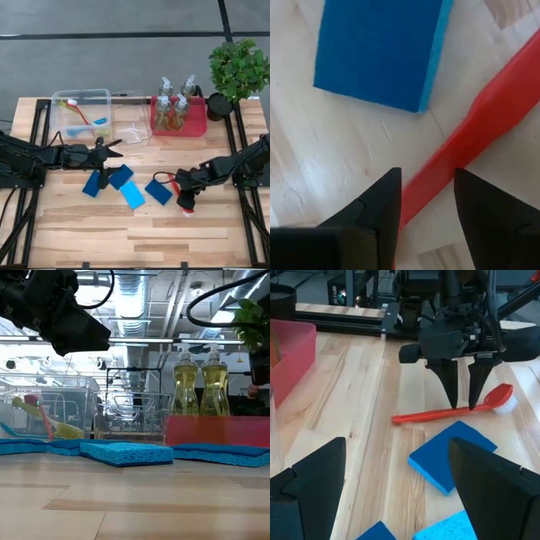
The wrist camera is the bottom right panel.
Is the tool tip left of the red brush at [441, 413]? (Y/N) Y
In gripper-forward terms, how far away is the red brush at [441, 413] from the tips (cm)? Roughly 24.0 cm ahead of the tips.
